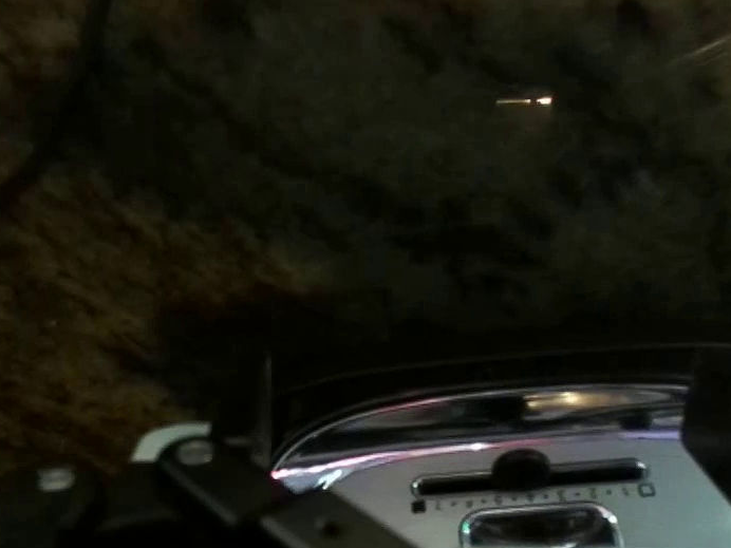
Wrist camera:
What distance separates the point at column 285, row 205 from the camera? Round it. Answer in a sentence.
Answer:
Along the camera's viewing axis, the point at column 285, row 205 is 20 cm out.
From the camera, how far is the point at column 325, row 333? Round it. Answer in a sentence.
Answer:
In this image, the depth of the point at column 325, row 333 is roughly 23 cm.
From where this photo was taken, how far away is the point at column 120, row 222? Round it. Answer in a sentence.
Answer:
The camera is separated from the point at column 120, row 222 by 21 cm.
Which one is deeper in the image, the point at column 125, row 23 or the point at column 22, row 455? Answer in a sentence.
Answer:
Looking at the point at column 22, row 455 and the point at column 125, row 23, the one further back is the point at column 22, row 455.
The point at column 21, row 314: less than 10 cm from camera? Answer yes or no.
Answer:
no
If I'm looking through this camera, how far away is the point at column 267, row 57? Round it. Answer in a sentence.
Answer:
In camera coordinates, the point at column 267, row 57 has a depth of 18 cm.
